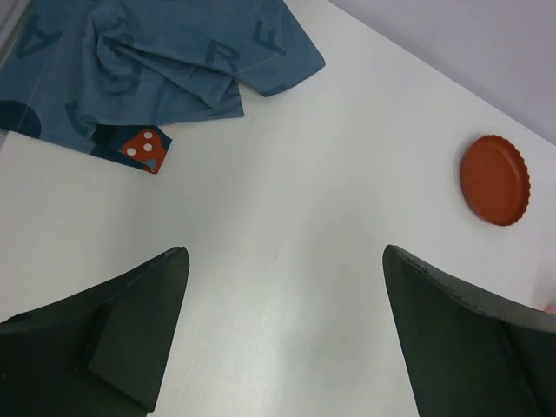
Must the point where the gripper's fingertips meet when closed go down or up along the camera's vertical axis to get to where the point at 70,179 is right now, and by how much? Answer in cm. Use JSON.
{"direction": "up", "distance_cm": 5.4}

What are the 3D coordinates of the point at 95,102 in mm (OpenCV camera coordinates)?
(-223, -127, 403)

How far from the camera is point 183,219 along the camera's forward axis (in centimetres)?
43.7

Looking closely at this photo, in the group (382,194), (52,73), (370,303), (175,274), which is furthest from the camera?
(382,194)

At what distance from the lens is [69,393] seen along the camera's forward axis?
71 mm

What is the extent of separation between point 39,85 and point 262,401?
48.1 centimetres

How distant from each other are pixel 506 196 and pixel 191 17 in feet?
2.115

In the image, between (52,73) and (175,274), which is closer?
(175,274)

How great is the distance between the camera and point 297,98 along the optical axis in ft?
1.699

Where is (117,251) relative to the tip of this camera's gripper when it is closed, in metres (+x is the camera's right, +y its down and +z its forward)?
(-0.199, 0.032, 0.257)

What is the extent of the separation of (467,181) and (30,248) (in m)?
0.677

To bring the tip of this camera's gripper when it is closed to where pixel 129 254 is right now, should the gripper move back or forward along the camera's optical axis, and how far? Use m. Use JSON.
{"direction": "forward", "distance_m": 0.261}

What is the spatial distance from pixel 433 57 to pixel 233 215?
18.75 inches

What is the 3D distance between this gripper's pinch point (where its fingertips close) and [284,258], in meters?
0.332

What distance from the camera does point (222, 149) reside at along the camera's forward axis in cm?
46.6

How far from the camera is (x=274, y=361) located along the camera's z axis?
456 mm

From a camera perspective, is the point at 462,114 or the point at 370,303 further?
the point at 462,114

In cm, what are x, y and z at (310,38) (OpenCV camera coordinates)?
(4.5, -27.3, 54.0)

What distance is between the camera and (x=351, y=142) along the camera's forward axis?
0.541 metres

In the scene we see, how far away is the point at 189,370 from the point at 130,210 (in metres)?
0.211

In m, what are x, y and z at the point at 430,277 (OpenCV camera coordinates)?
(0.045, 0.021, 0.102)

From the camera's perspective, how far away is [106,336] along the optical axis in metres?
0.083

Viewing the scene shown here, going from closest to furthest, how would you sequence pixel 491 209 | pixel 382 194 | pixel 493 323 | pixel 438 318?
pixel 493 323
pixel 438 318
pixel 382 194
pixel 491 209

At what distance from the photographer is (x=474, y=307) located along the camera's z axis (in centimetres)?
7.9

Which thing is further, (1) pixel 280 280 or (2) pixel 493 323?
(1) pixel 280 280

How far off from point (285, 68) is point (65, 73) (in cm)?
29.2

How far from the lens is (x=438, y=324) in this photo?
9.4cm
